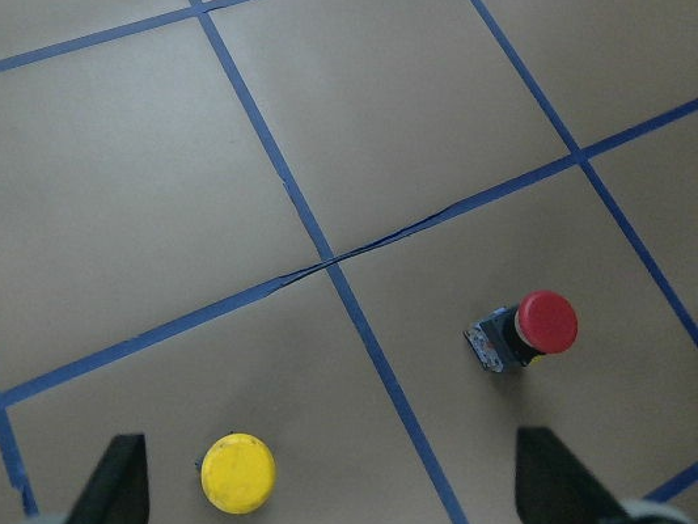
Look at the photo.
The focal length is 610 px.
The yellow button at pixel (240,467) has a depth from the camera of 12.2 inches.
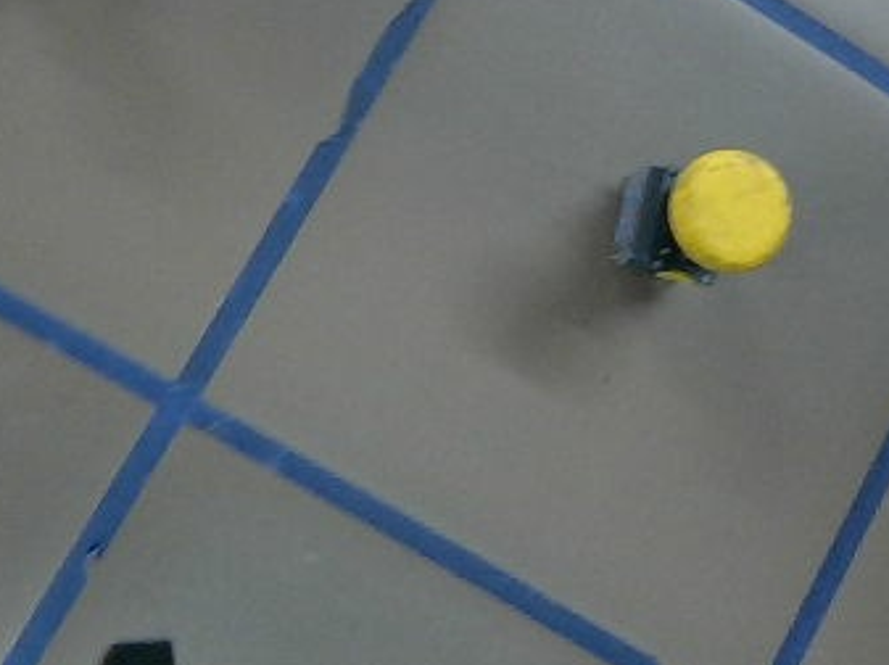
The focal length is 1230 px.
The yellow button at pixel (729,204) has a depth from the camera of 14.7 inches.
